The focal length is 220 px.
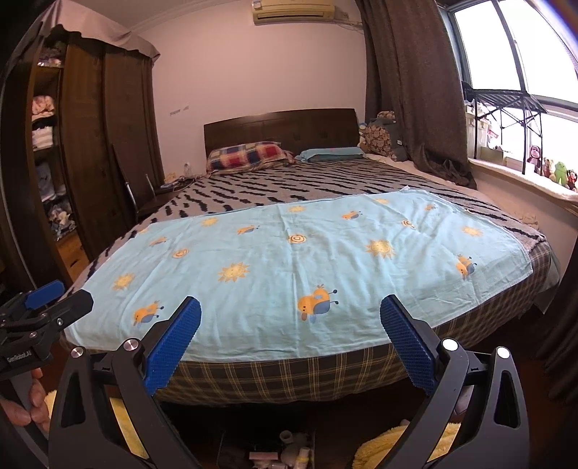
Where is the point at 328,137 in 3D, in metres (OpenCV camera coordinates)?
(0.371, -0.928, 1.902)

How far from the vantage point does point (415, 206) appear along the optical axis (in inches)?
23.91

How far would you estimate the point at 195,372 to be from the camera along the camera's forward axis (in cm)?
27.3

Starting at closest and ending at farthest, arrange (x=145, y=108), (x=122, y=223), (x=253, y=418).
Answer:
(x=253, y=418) < (x=122, y=223) < (x=145, y=108)

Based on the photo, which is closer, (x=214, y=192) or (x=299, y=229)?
(x=299, y=229)

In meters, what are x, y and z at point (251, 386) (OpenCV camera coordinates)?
(-0.055, 0.224, 0.279)

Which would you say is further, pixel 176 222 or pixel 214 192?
pixel 214 192

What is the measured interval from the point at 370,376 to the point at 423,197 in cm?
63.2

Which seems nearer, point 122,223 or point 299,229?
point 299,229

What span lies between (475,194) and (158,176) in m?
2.505

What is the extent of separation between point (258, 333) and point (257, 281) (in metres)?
0.105

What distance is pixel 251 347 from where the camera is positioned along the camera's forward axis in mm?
274

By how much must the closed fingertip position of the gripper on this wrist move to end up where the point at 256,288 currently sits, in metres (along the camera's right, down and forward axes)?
(-0.052, 0.045, 0.219)

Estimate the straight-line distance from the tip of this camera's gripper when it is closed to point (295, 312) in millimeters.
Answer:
178

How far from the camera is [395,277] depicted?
323 millimetres

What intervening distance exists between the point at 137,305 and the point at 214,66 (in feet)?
7.305

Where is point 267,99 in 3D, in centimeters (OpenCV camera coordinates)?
(-18.8, -128.5, 178.2)

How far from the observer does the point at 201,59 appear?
5.061 ft

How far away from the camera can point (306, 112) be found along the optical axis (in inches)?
71.71

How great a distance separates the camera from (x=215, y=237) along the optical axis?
22.43 inches

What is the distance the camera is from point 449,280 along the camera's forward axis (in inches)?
11.56

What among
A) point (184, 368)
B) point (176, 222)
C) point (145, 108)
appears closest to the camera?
point (184, 368)

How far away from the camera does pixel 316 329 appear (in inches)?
10.98

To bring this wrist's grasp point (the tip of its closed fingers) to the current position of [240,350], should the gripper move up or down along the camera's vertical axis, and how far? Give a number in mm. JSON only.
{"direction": "down", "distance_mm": 119}

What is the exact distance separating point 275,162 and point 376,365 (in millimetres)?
1534

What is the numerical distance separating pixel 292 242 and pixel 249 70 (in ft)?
6.584

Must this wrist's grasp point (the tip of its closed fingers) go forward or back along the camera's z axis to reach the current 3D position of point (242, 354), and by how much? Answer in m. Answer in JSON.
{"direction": "forward", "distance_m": 0.142}
